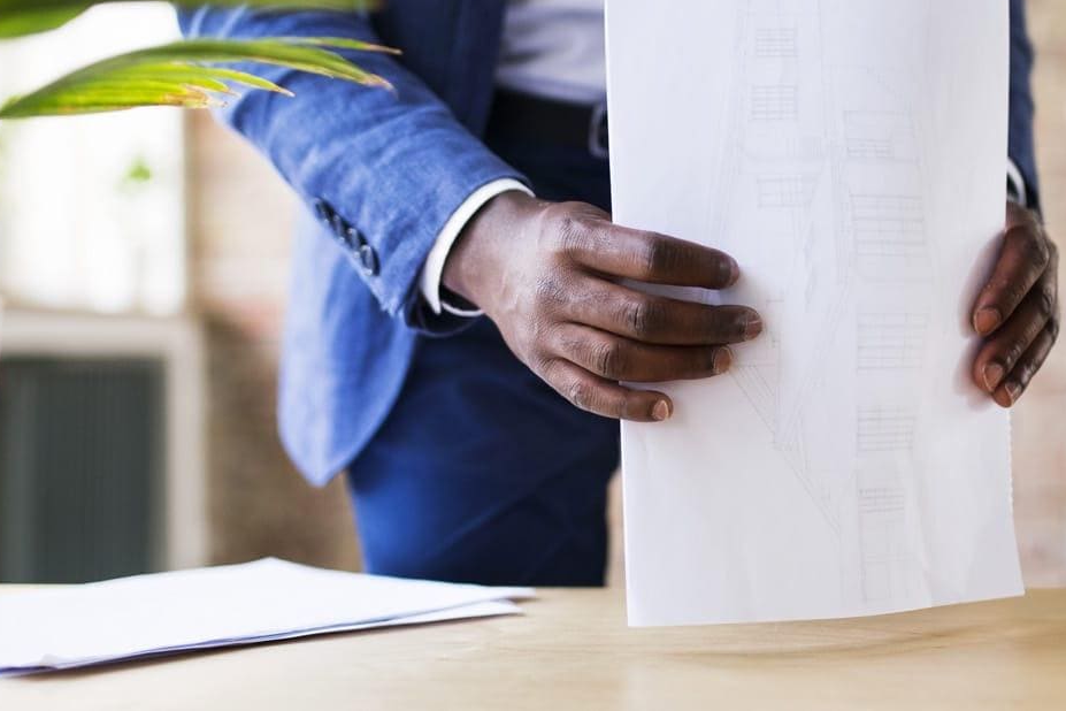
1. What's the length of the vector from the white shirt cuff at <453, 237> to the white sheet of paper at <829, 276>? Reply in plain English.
Straight-line distance, the white shirt cuff at <453, 237> to the white sheet of paper at <829, 276>: 26.8 cm.
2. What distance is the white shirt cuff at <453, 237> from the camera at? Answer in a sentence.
From the lens, the white shirt cuff at <453, 237> is about 116.9 cm away.
